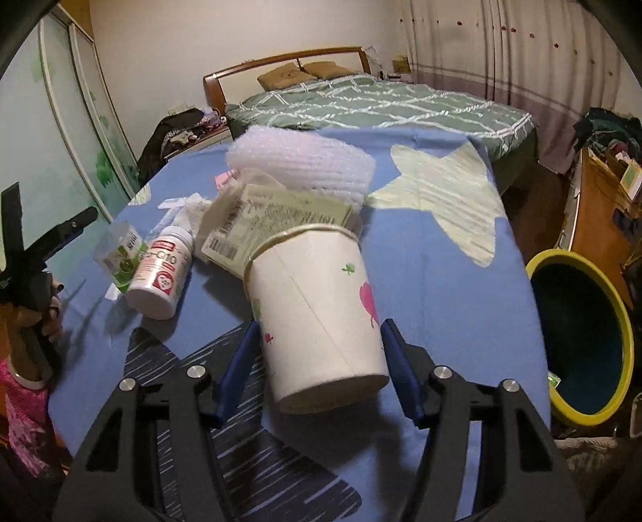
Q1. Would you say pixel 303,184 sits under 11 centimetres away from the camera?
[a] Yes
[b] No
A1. [b]

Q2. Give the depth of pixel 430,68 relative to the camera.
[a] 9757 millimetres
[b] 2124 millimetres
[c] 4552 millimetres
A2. [b]

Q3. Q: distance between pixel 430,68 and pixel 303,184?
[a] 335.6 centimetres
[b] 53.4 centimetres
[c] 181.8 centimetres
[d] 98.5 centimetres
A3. [a]

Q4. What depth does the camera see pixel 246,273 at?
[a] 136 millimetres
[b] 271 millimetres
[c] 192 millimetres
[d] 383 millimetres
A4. [a]

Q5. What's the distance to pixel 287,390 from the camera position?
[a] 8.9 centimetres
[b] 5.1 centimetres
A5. [a]

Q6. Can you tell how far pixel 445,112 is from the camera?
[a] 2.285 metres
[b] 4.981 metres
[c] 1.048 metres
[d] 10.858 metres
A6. [c]

